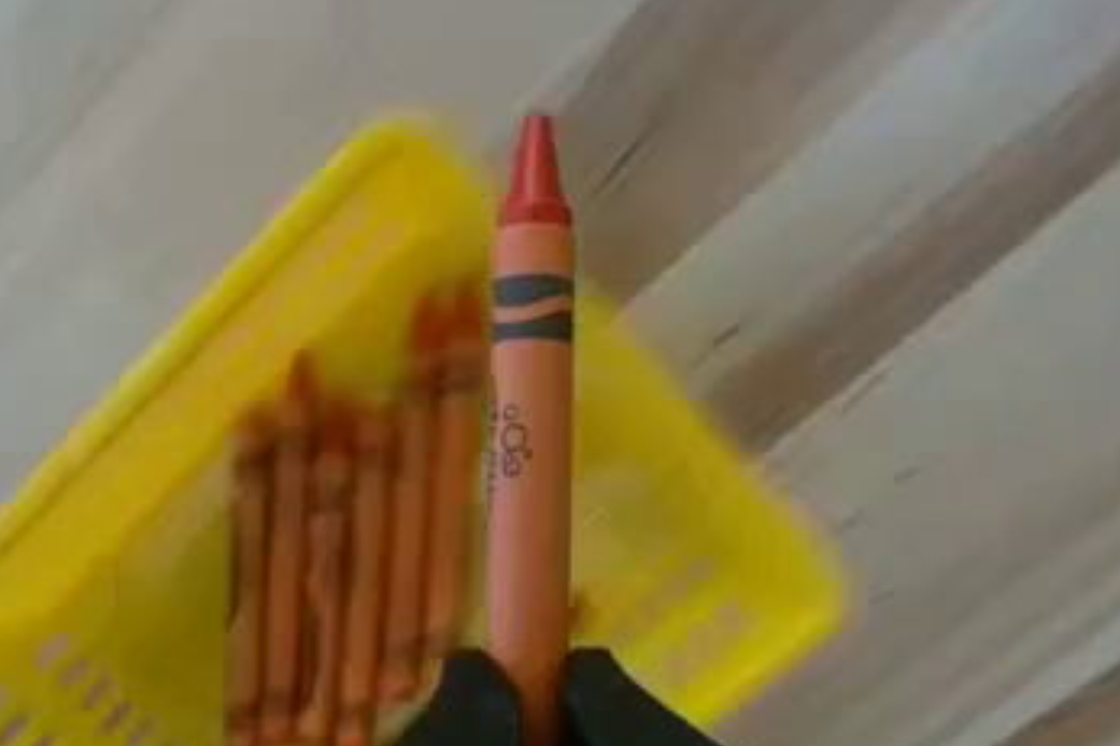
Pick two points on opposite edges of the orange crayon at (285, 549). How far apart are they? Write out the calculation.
Actual span ≈ 8.7 cm
Edges: (279, 744), (292, 373)
Apparent span = √((292 - 279)² + (744 - 373)²) = 371 px
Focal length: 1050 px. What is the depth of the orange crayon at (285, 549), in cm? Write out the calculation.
Depth = focal length · actual span / apparent span = 1050 · 8.7 / 371 = 24.6 cm
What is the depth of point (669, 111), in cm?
21.3
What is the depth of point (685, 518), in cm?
22.4
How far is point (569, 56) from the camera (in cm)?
21.3
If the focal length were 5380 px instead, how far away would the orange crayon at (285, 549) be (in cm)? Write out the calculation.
Depth = focal length · actual span / apparent span = 5380 · 8.7 / 371 = 126.2 cm
